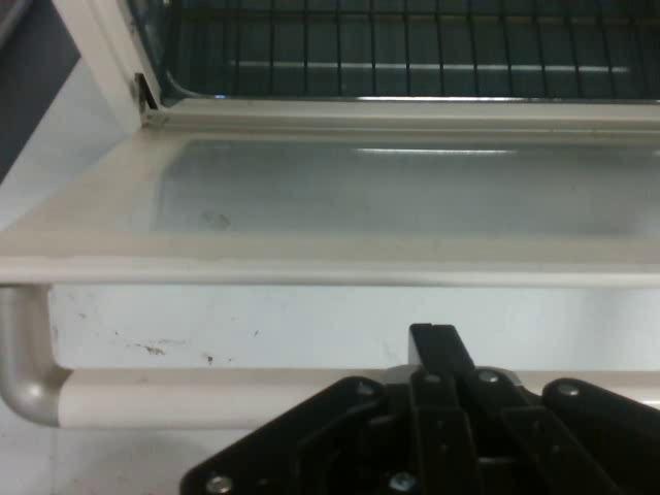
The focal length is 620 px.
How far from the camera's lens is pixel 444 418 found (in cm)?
11.4

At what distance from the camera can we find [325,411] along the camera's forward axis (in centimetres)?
12.3

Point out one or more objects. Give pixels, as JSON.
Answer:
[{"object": "handle", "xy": [205, 396]}]

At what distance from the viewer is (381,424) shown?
5.01 inches

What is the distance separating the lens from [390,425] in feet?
0.421

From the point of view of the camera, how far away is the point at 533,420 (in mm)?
114

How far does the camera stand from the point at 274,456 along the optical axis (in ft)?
0.361
